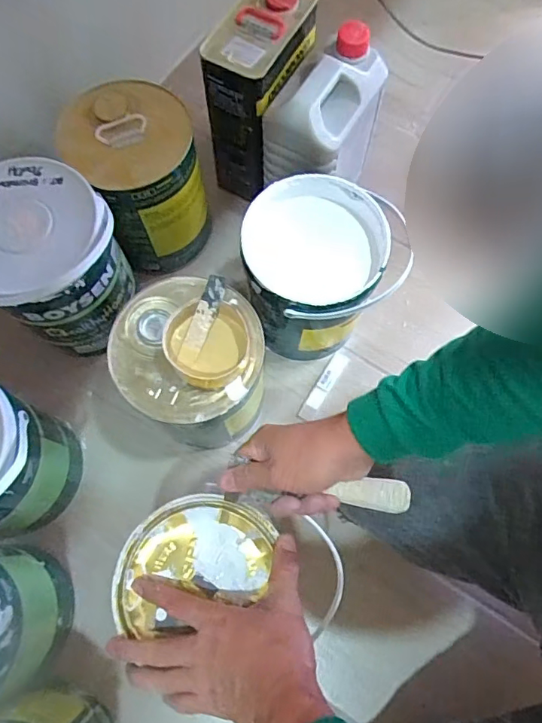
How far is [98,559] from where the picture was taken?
648 mm

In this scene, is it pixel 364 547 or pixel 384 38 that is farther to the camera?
pixel 384 38

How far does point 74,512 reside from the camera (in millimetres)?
669

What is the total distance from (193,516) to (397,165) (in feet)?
2.267

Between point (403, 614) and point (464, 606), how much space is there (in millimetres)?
78

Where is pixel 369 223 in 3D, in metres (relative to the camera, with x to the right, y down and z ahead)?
(0.119, -0.167, 0.607)

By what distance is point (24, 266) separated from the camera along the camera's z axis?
1.786 feet

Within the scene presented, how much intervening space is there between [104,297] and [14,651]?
0.388m

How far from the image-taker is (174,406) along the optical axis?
51.4cm

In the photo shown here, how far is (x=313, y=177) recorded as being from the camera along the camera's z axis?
1.962 feet

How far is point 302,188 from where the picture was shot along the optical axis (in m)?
0.613

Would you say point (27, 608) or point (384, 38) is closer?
point (27, 608)

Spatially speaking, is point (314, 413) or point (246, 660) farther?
point (314, 413)

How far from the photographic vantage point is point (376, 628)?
0.622 metres

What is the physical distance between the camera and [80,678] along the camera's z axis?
0.607m

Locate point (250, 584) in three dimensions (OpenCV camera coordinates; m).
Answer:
(-0.019, 0.203, 0.457)

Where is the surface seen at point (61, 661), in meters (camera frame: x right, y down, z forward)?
(-0.252, 0.360, 0.603)

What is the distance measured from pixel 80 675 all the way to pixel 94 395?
1.148ft

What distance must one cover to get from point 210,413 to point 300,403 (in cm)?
22.4

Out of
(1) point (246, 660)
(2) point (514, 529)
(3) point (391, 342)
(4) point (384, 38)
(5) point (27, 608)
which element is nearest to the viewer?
(1) point (246, 660)

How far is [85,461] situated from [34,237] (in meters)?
0.305

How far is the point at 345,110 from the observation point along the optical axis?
2.048 feet

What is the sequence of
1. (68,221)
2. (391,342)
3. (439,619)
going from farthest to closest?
(391,342), (439,619), (68,221)
